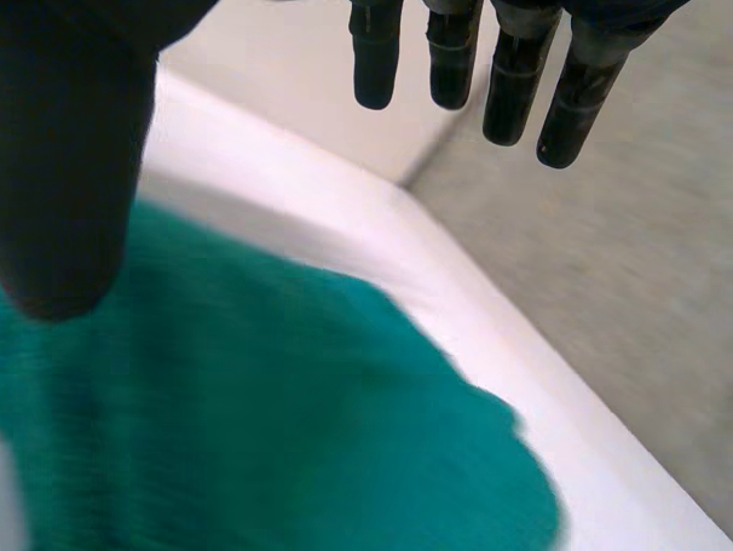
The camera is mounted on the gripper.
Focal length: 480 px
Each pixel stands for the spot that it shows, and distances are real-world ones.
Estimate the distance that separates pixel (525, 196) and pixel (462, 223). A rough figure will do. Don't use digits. Twelve centimetres.
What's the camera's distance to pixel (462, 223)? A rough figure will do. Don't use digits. Eighty-three centimetres.
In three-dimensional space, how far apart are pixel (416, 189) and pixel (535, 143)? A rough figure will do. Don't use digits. Twenty-four centimetres.
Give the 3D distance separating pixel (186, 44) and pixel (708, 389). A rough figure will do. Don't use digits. Seventy-four centimetres.
